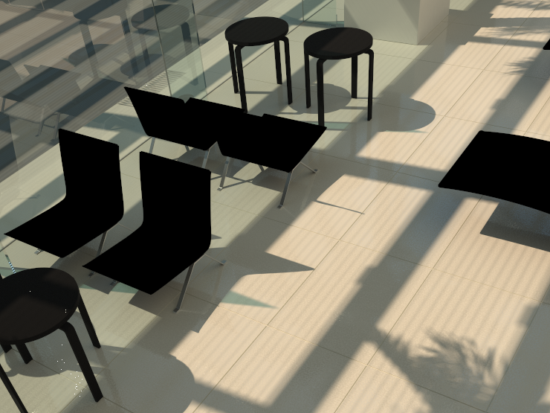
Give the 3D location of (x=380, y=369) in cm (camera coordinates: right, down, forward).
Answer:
(72, 110, 435)

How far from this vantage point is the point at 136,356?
4614 millimetres

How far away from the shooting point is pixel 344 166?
6.45 m

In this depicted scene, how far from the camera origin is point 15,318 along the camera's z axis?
3918mm

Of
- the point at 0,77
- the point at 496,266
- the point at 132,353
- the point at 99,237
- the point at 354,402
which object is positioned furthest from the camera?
the point at 99,237

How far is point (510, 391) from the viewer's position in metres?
4.12

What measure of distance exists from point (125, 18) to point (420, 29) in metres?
3.70

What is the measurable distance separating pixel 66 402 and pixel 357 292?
7.58ft

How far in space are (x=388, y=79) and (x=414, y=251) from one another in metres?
3.06

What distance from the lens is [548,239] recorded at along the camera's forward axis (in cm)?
532

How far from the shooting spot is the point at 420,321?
469cm

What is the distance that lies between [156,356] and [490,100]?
4605 mm

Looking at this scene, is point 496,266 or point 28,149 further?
point 28,149

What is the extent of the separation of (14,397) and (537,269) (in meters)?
3.94

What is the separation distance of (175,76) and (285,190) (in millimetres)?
2076

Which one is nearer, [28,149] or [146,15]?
[28,149]

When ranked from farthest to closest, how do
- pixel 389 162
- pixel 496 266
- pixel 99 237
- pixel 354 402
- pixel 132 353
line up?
pixel 389 162 > pixel 99 237 > pixel 496 266 > pixel 132 353 > pixel 354 402

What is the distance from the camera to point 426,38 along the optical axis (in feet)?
28.4

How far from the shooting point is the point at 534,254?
519 cm

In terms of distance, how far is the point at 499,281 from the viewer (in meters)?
4.97

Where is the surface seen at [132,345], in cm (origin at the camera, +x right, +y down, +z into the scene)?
(-106, 103, 470)

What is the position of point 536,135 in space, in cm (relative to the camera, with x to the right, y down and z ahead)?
(251, -65, 660)

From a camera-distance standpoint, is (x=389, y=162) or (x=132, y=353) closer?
(x=132, y=353)
